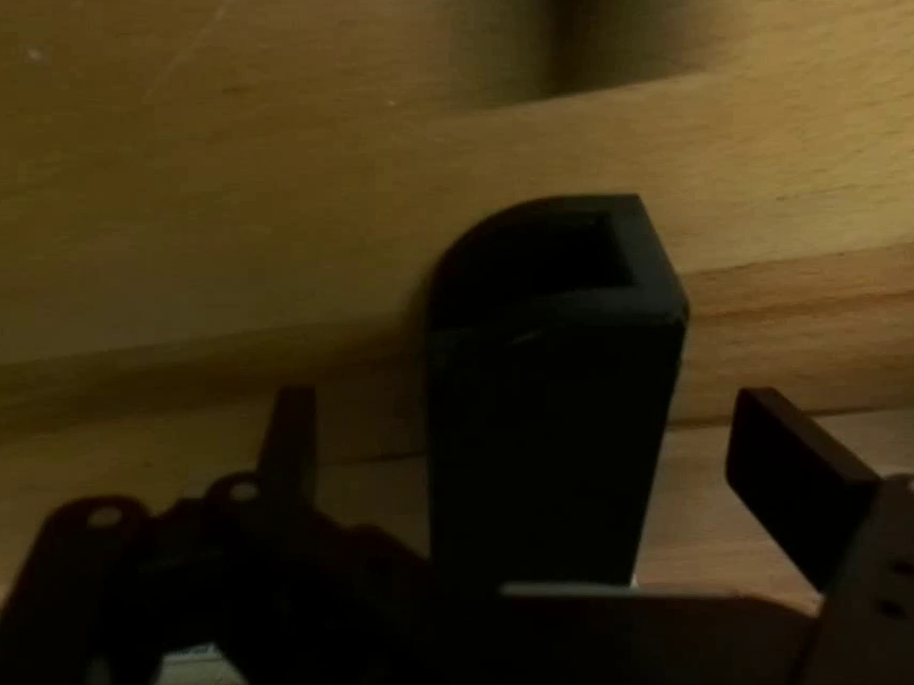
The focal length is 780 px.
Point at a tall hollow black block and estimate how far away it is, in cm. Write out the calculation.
Pixel: (558, 305)
Edge pixels: (428, 391), (673, 389)
Span in the image = sqrt((673 - 428)^2 + (391 - 389)^2) = 245 px
Actual span ≈ 4.7 cm
Depth = focal length * actual span / span in the image = 780 * 4.7 / 245 = 15.0 cm
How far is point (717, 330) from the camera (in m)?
0.18
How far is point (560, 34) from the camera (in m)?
0.14
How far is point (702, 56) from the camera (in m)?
0.15
